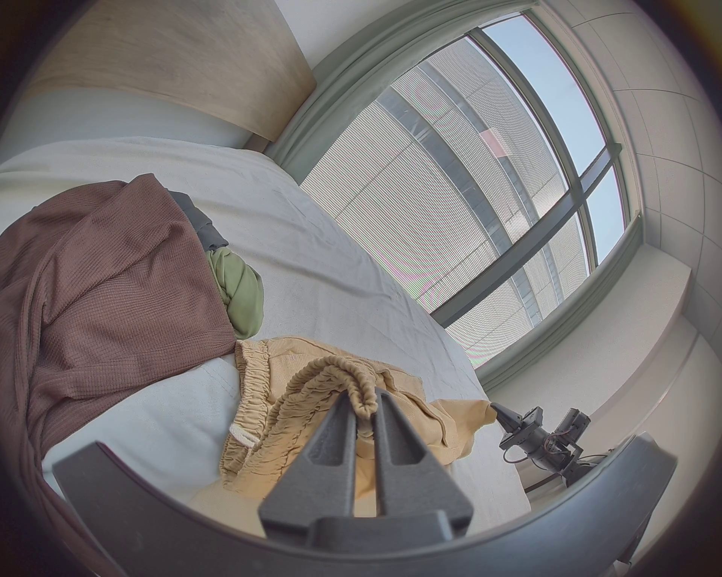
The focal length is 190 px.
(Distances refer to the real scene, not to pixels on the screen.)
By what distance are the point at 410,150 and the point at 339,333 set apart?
1114 millimetres

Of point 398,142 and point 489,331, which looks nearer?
point 398,142

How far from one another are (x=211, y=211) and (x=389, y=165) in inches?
39.90

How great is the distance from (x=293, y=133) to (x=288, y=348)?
1.078m

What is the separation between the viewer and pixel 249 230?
1.201 feet

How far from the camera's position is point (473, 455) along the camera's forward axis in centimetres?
41.8

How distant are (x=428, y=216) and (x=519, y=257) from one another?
0.755 m

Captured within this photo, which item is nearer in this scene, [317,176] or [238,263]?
[238,263]

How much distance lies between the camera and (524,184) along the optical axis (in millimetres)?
1015

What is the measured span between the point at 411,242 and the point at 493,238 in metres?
0.623

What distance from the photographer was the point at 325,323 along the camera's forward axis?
0.373 metres

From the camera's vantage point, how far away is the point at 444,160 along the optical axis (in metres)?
0.991

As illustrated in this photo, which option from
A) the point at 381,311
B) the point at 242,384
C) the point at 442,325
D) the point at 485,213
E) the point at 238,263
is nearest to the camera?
the point at 242,384

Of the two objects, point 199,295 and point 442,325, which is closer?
point 199,295

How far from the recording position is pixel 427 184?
1057 millimetres

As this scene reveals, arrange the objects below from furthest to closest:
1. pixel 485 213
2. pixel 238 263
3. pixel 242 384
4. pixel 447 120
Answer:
1. pixel 485 213
2. pixel 447 120
3. pixel 238 263
4. pixel 242 384

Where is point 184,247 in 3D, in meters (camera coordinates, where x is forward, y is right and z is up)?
(0.162, -0.189, 0.045)

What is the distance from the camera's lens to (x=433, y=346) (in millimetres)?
849

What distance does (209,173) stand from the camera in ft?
1.194

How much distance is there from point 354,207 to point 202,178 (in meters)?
0.887

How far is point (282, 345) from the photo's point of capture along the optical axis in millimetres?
216

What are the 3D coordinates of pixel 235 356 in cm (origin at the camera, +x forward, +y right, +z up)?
(17.5, -13.0, -7.0)

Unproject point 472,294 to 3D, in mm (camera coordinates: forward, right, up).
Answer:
(1331, 823, -39)
